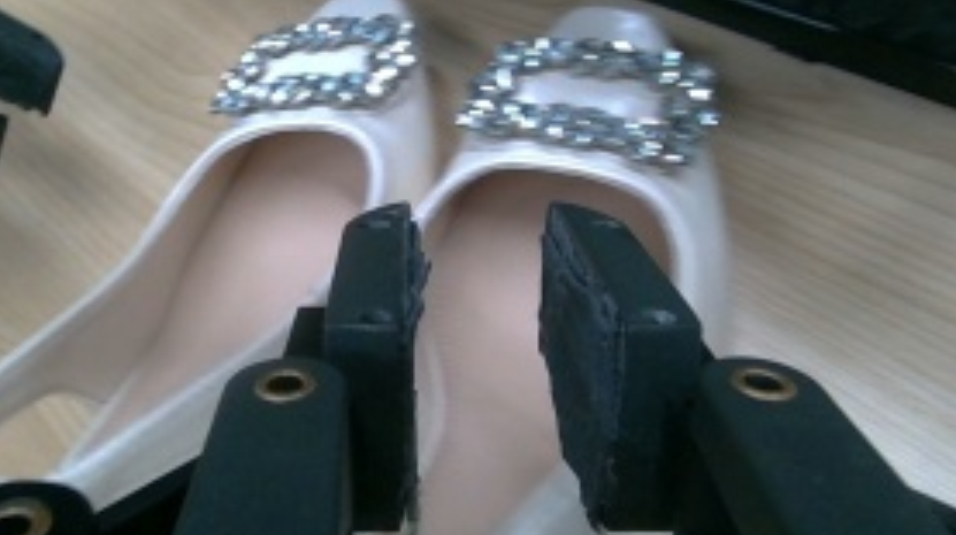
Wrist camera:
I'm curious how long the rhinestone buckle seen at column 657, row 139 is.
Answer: about 5.7 centimetres
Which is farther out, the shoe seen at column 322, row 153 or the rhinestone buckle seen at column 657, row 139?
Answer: the shoe
